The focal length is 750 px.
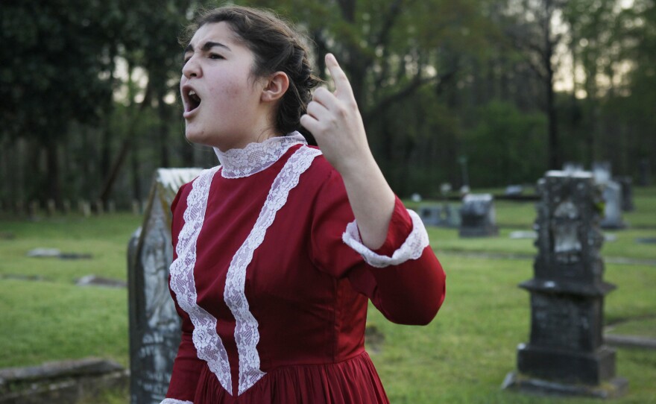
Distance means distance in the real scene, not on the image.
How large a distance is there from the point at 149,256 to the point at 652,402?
4330 millimetres

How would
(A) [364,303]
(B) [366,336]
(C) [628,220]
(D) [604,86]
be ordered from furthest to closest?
1. (D) [604,86]
2. (C) [628,220]
3. (B) [366,336]
4. (A) [364,303]

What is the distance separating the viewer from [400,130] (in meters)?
46.7

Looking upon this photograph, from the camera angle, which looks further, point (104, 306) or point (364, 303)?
point (104, 306)

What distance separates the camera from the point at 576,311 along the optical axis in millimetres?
6477

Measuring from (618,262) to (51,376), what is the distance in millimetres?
11558

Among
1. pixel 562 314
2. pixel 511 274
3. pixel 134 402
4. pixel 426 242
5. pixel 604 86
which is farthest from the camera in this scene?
pixel 604 86

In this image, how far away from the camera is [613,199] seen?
67.3ft

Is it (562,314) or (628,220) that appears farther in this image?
(628,220)

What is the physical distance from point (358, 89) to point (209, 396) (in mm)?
27404

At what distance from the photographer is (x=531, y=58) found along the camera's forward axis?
41875 mm

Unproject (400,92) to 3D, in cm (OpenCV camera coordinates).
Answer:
(297, -449, 3080)

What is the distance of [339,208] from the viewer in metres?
1.79

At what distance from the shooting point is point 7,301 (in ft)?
29.2

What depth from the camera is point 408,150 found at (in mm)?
46156

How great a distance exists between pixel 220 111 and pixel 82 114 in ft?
40.0

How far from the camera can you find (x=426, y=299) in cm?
163

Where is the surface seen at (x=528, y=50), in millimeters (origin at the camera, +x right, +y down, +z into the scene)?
(10611, -8013, 39844)

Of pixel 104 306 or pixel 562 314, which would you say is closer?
pixel 562 314

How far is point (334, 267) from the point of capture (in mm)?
1751

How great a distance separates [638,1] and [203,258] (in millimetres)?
36967

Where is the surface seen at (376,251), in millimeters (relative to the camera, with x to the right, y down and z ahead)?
(100, 103, 1573)

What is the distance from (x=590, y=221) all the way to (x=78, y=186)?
35.6m
